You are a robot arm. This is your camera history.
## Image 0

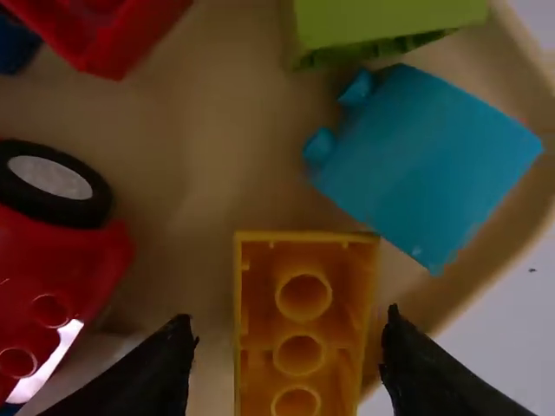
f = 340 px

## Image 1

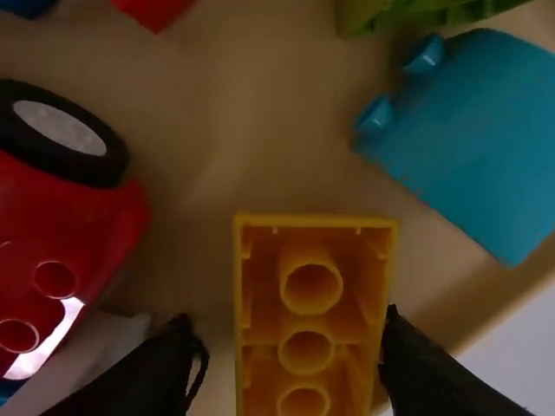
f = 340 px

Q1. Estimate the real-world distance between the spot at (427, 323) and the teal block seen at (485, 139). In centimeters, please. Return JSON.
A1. {"value_cm": 6.1}

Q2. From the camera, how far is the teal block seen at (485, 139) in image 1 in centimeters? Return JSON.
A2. {"value_cm": 5.8}

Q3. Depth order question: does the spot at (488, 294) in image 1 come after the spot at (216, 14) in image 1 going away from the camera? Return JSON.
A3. {"value": true}

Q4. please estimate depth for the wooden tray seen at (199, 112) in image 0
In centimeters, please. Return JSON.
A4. {"value_cm": 8.7}

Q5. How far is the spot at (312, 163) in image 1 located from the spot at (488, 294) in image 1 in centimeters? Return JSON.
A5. {"value_cm": 6.3}

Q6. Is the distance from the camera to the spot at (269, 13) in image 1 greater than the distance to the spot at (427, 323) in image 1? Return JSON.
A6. {"value": false}

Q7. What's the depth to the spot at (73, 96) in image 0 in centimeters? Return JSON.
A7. {"value_cm": 8.4}

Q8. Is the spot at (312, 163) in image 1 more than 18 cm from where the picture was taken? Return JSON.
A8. {"value": false}

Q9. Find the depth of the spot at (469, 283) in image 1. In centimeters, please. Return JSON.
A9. {"value_cm": 9.6}

